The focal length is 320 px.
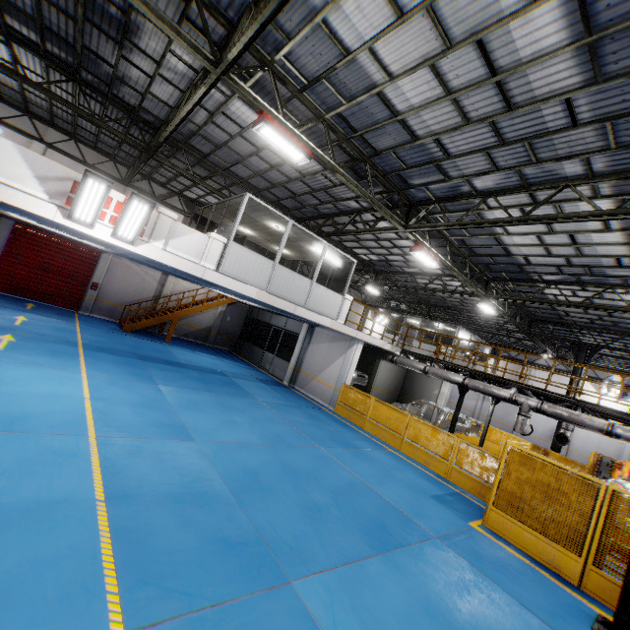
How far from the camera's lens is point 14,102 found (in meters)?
15.4

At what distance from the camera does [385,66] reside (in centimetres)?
681

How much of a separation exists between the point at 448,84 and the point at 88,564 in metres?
9.89

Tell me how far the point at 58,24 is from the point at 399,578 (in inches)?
616

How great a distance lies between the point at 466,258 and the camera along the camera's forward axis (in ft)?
48.7

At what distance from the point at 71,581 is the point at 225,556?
172cm

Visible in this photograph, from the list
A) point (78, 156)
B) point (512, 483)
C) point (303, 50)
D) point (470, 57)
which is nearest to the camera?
point (470, 57)

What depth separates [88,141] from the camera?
17109mm

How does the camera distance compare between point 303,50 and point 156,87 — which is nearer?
point 303,50

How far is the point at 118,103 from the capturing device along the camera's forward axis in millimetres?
12047

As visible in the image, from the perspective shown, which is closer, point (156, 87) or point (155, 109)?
point (156, 87)

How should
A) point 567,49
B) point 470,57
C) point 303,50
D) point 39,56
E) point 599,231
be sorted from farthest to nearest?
point 39,56
point 599,231
point 303,50
point 470,57
point 567,49

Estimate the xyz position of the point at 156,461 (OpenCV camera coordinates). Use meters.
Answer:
(-2.99, 2.75, 5.92)

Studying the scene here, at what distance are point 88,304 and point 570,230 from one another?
23.3 metres

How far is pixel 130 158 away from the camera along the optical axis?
17.6 meters

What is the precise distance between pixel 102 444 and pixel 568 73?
10.9m

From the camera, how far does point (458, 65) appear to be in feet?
20.5

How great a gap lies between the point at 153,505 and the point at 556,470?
28.5 feet

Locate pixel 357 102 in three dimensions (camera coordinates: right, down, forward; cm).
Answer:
(110, -543, 806)

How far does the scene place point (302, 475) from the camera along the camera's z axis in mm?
7410

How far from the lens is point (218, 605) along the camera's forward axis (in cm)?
350

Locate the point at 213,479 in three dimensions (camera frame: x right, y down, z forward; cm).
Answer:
(-193, 312, 595)

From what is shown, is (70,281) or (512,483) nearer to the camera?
(512,483)
